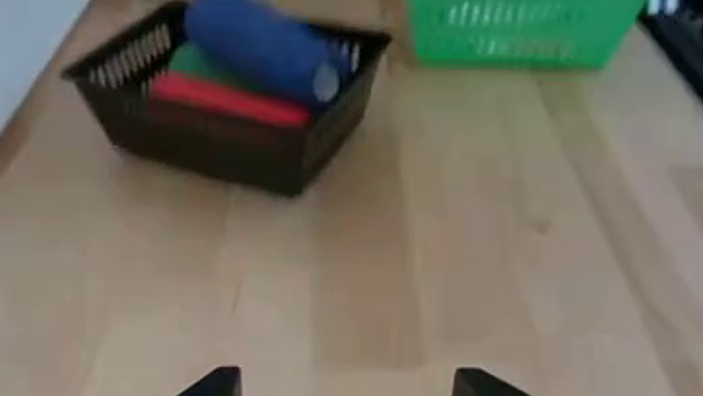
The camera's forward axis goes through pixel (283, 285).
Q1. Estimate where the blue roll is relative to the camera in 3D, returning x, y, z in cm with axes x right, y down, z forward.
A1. -1.1, -12.8, 33.2

